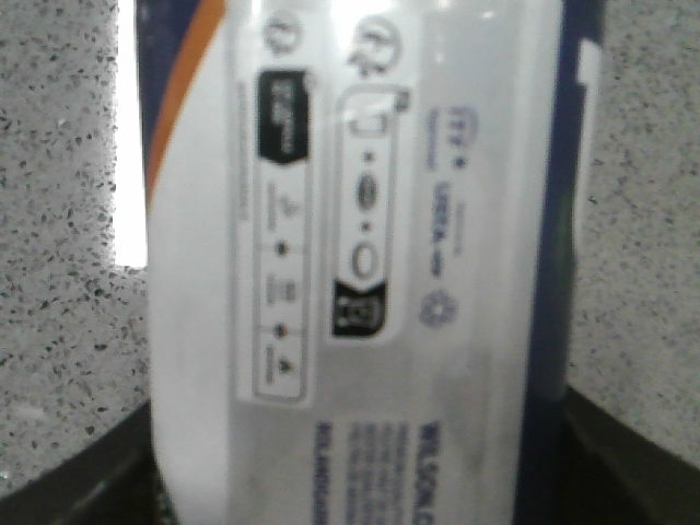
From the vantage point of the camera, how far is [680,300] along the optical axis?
208mm

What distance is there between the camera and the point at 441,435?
70 millimetres

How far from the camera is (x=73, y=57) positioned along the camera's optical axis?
16.5 centimetres

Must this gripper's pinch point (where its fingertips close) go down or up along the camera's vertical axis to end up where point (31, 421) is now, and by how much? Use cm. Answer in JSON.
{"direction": "down", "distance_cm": 2.2}

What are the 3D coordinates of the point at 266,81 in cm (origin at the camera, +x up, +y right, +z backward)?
(2.0, -0.9, -6.3)

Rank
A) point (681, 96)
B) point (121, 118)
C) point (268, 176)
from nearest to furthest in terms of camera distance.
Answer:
1. point (268, 176)
2. point (121, 118)
3. point (681, 96)

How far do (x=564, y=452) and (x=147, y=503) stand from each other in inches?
2.51

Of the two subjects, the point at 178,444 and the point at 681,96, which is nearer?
the point at 178,444

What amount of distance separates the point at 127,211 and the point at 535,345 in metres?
0.138

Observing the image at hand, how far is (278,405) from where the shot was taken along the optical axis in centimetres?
6.8

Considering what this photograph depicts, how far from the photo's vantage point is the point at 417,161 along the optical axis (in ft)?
0.214

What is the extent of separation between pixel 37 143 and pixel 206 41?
12.8cm

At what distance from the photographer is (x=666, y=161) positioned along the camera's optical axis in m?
0.202

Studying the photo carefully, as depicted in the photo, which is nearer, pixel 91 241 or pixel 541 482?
pixel 541 482

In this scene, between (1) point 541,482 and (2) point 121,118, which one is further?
(2) point 121,118

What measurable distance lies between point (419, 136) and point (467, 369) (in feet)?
0.100

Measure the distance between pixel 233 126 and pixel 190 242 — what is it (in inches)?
0.60

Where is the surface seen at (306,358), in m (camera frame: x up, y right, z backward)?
(-0.014, -0.005, -0.067)

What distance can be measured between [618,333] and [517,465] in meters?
0.151

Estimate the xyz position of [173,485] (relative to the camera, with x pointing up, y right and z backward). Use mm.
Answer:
(-31, -23, -71)

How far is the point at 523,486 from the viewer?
0.066m

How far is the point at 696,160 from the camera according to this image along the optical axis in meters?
0.204

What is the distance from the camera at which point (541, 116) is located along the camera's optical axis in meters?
0.069

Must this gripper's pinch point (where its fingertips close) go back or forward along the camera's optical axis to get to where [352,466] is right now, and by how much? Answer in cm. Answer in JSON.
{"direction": "back", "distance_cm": 4.9}

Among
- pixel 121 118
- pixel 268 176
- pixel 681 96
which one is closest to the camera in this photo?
pixel 268 176

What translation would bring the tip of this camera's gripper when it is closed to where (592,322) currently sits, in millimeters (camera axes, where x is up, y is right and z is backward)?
(5, 88, -85)

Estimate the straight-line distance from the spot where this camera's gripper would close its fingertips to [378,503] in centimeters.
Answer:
4.8
